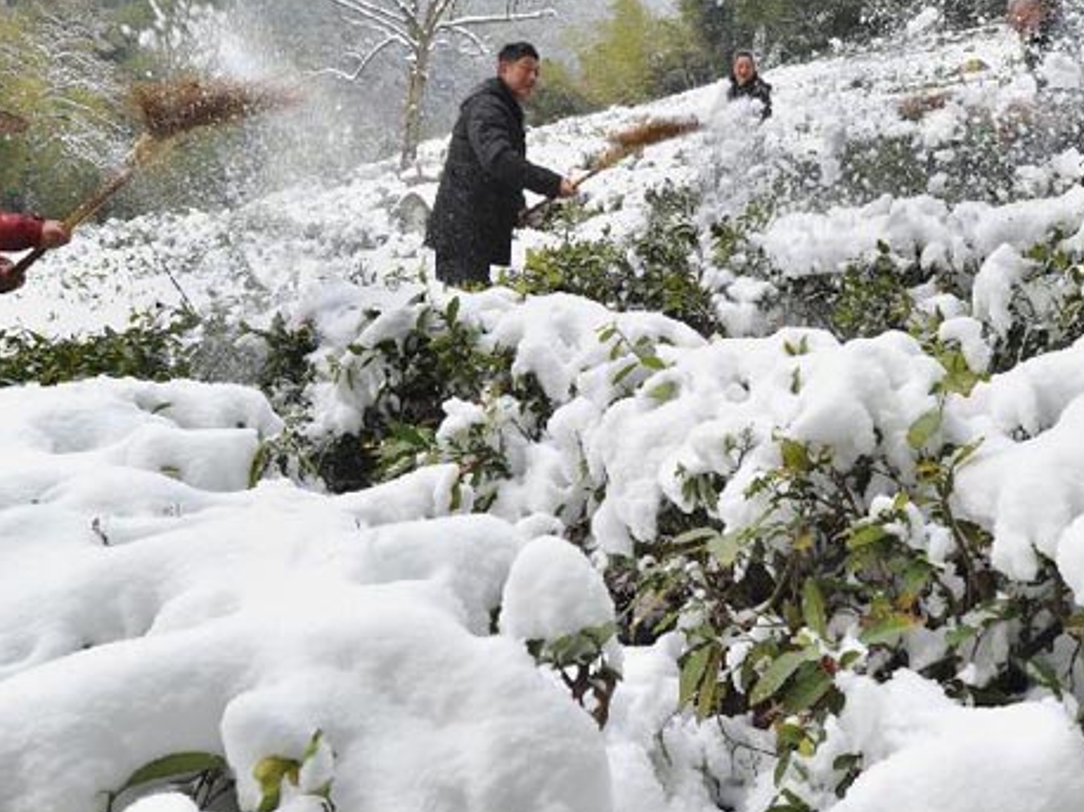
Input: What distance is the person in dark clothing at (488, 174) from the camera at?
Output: Roughly 3606 mm from the viewpoint.
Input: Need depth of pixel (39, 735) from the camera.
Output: Somewhere near 1022 mm.
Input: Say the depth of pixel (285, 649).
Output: It's 1098 mm away.
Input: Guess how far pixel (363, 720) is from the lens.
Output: Approximately 1056 mm.
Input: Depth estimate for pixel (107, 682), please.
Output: Somewhere near 1055 mm.
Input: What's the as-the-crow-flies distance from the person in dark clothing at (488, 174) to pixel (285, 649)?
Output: It comes to 2706 mm.
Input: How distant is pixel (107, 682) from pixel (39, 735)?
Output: About 72 mm.
